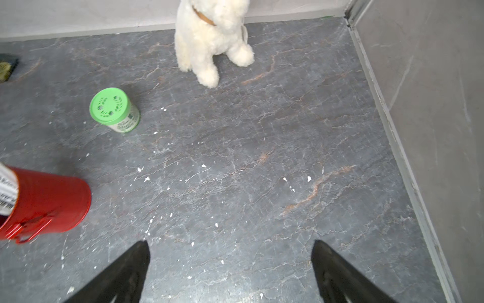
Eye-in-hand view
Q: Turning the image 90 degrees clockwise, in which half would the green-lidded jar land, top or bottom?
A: top
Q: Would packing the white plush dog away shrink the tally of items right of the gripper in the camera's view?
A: no
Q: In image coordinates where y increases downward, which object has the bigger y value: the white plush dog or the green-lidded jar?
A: the green-lidded jar
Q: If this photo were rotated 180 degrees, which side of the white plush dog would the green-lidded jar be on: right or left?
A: right
